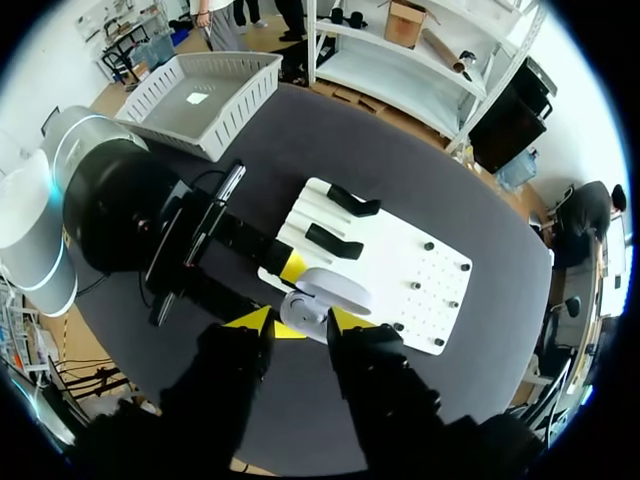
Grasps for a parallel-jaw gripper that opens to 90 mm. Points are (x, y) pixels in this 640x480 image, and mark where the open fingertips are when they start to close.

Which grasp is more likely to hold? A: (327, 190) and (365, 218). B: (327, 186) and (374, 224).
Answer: B

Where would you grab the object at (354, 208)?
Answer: [[346, 224], [357, 189]]

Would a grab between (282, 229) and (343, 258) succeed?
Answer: No

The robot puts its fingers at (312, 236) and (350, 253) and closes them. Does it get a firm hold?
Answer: No

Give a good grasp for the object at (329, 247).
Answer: [[324, 260], [338, 230]]

